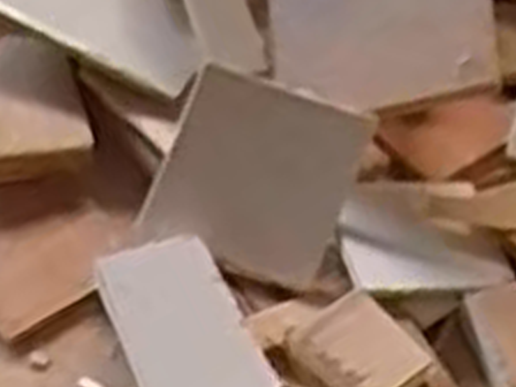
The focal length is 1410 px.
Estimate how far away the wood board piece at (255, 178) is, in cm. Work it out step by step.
Edges: (298, 92), (226, 272)
Real size: about 8.3 cm
Size in the image = sqrt((298 - 226)^2 + (272 - 92)^2) = 194 px
Distance = focal length * real size / size in the image = 1410 * 8.3 / 194 = 60.3 cm
